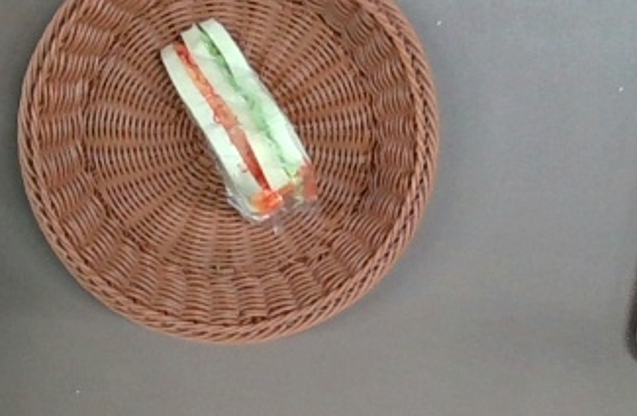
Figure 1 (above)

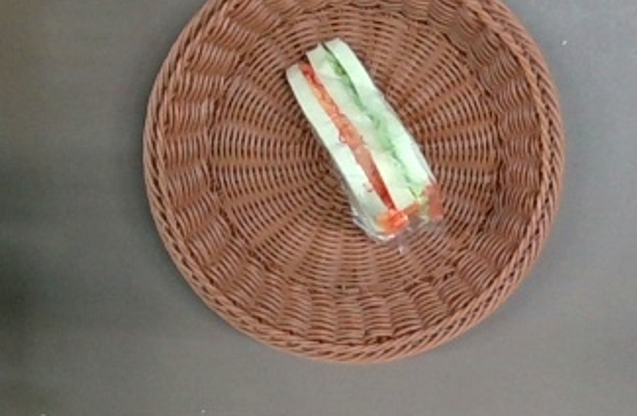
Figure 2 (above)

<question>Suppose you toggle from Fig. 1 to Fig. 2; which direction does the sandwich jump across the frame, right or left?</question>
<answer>right</answer>
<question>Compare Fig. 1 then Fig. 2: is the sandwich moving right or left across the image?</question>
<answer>right</answer>
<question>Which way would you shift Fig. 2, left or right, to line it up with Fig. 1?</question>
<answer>left</answer>
